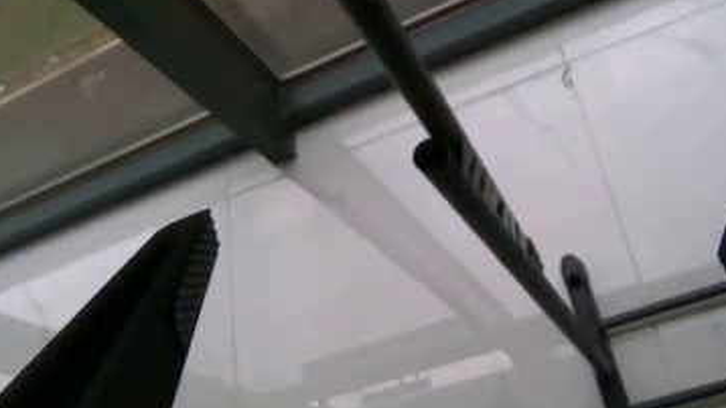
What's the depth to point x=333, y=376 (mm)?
About 1175 millimetres.
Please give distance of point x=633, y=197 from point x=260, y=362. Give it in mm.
About 727 millimetres.
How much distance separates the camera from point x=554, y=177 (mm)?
About 1154 millimetres.
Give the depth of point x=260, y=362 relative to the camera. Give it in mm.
About 1237 millimetres.
